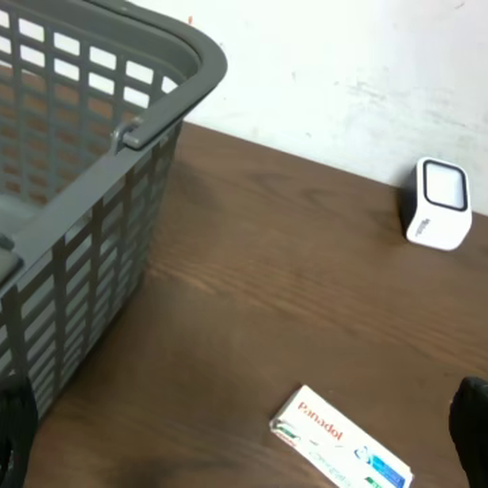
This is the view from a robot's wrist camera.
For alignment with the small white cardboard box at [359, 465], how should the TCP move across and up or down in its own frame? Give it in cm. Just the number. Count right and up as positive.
[10.7, -27.7]
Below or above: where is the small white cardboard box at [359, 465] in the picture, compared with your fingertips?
below
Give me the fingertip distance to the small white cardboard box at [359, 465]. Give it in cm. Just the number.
35.4
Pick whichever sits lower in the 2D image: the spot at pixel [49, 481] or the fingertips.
the spot at pixel [49, 481]
